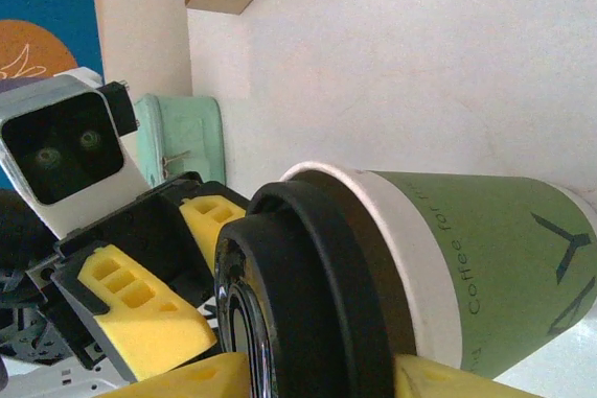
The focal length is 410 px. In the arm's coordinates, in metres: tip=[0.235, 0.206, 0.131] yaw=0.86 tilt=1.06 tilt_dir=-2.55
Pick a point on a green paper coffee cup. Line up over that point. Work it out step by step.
Green paper coffee cup: pixel (488, 265)
Spot straight below the gripper: (579, 289)
Gap right in the image ≈ 0.006 m (as if seen from straight overhead; perspective puts the point's pixel left of the landing spot)
Gap up in the image ≈ 0.021 m
Image right, in the arm's axes = (cos(yaw), sin(yaw)) = (cos(0.86), sin(0.86)) = (0.652, 0.758)
Image up, in the arm's axes = (-sin(yaw), cos(yaw)) = (-0.758, 0.652)
Move = gap right · image right + gap up · image up = 0.006 · (0.652, 0.758) + 0.021 · (-0.758, 0.652) = (-0.012, 0.018) m
Target = tip + move = (0.235, 0.206) + (-0.012, 0.018) = (0.223, 0.224) m
Length of the move = √((-0.012)² + 0.018²) = 0.022 m
Already lined up (within 0.02 m)? 0.022 ≥ 0.02, so no
